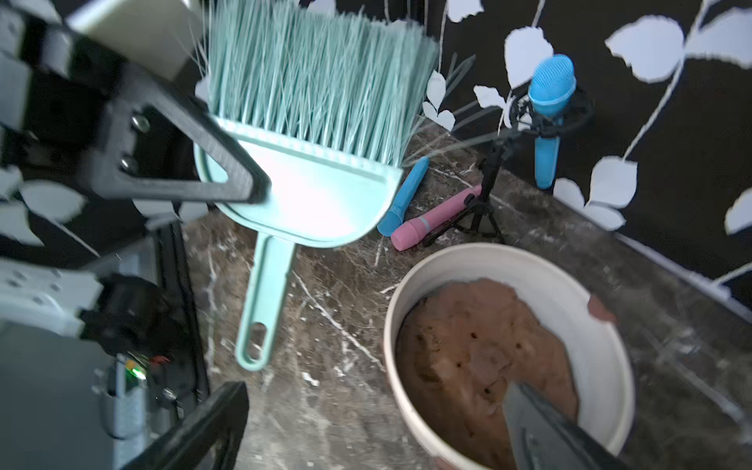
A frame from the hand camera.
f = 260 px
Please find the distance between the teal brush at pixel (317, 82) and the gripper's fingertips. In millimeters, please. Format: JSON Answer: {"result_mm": 136}
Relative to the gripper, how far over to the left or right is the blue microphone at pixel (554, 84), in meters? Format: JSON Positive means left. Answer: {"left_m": -0.22}
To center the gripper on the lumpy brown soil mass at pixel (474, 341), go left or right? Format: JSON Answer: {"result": "right"}
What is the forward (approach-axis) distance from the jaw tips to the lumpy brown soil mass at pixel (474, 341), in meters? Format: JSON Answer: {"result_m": 0.15}
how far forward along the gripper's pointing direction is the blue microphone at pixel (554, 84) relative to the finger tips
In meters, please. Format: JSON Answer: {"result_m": 0.30}
